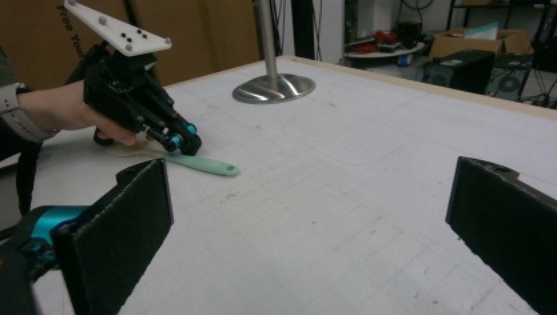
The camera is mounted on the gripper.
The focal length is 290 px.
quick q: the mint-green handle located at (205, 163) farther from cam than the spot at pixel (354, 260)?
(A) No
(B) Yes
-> B
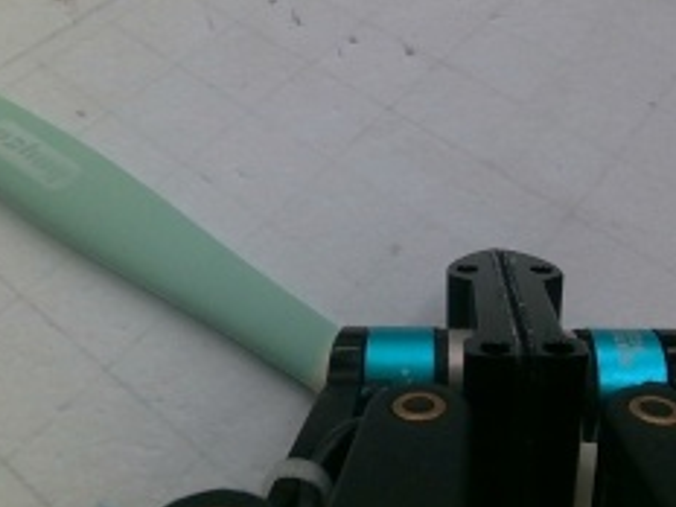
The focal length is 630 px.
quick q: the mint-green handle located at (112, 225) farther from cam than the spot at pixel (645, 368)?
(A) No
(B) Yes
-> B
